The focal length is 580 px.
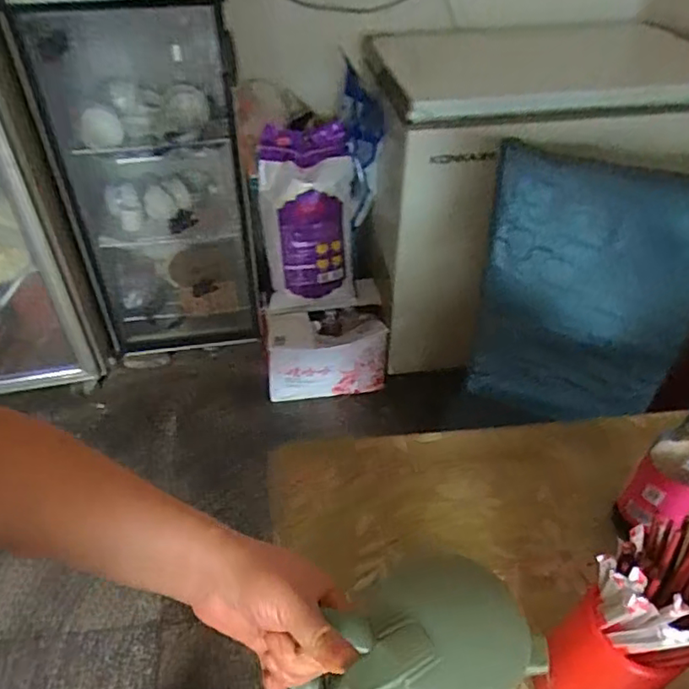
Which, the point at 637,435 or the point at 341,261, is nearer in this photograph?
the point at 637,435

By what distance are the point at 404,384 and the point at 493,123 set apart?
0.80 meters

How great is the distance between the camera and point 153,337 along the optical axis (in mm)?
1833

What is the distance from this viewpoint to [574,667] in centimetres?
49.0

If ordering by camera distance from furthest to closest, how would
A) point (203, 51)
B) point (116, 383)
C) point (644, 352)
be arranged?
point (203, 51) > point (116, 383) > point (644, 352)

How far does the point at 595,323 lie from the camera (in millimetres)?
1151

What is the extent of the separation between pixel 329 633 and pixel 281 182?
1.51 metres

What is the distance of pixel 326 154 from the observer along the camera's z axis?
1.71m

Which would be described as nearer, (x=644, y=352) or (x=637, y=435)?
(x=637, y=435)

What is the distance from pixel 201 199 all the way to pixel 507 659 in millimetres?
1690

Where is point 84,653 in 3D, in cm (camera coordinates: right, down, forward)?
(-59.1, 69.9, 124.3)

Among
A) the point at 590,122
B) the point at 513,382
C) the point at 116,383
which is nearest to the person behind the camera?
the point at 513,382

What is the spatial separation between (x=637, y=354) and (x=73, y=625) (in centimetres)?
136.0

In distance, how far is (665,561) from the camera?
44.8 cm

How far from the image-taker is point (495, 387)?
1.29 metres

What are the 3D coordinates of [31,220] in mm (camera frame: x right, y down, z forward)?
(-713, -277, 1358)

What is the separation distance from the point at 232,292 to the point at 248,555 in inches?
62.02

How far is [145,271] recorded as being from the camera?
5.778 ft

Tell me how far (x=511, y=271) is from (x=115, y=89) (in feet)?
3.45

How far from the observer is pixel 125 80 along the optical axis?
1.47 metres

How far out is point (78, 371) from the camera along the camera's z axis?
159.8cm

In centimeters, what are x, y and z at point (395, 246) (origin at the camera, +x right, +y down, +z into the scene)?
(16.8, -31.8, 198.1)

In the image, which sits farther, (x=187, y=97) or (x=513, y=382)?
(x=187, y=97)
